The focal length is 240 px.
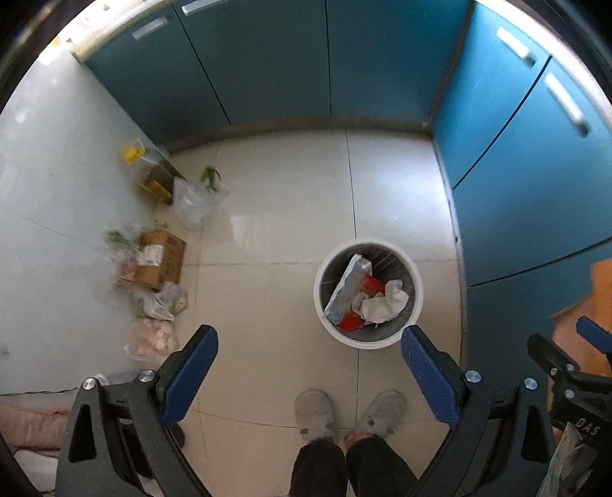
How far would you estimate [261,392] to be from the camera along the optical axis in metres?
0.671

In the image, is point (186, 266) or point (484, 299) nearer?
point (484, 299)

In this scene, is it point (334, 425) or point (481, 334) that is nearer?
point (481, 334)

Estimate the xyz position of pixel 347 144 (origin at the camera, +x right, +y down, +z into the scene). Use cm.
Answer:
(16.5, -45.5, 84.8)

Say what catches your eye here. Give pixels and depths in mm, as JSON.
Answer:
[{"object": "waste bin", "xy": [419, 294], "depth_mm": 464}]

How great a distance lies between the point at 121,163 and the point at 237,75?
0.541m

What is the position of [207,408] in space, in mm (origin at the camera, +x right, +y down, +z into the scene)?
(-358, 549, 667)

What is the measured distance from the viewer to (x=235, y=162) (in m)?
0.880

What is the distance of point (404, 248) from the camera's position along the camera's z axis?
73.5 cm

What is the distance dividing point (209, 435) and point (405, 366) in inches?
29.86

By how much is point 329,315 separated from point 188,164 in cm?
92.1

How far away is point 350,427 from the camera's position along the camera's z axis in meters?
0.614

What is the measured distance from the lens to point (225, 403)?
26.30 inches

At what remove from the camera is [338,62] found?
1.708 ft

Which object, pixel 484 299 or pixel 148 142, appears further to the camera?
pixel 148 142

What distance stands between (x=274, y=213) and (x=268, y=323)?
0.378m

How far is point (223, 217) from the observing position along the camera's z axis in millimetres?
825

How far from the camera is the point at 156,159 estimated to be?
2.282ft
